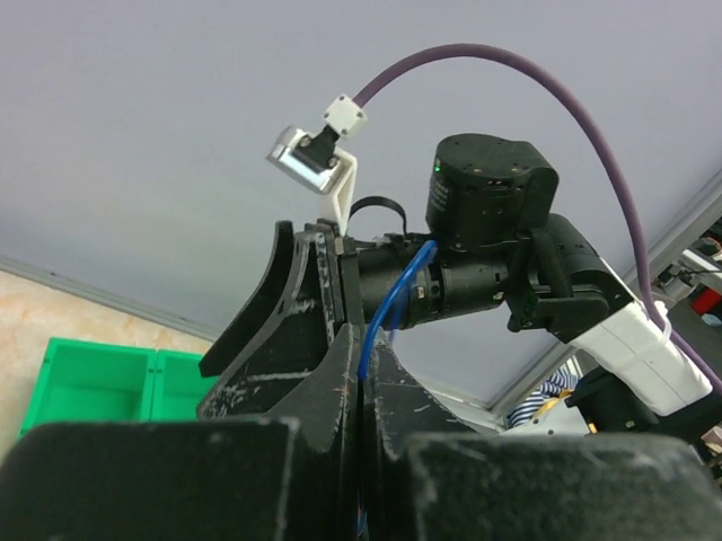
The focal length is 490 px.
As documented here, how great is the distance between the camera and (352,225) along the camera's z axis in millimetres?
725

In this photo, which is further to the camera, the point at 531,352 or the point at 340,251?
the point at 531,352

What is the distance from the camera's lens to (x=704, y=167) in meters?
0.653

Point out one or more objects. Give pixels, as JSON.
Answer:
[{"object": "thin blue cable", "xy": [384, 308]}]

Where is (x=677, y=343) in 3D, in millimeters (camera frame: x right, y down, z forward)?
(264, 61, 403)

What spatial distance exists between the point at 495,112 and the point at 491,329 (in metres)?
0.380

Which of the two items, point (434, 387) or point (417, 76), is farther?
point (417, 76)

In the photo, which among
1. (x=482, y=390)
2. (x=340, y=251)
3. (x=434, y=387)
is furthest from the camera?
(x=482, y=390)

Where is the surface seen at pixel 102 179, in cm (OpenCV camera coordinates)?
(-36.6, -12.8, 68.5)

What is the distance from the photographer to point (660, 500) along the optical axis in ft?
0.101

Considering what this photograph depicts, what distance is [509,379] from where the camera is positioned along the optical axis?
0.913 m

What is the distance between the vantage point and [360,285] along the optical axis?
283 mm

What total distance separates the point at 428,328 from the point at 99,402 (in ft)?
1.655

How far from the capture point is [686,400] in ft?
1.403

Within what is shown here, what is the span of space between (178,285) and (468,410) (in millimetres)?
781

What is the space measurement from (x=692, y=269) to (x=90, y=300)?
1043mm

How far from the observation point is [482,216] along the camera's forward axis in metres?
0.282

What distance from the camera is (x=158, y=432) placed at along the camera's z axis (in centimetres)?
3.4
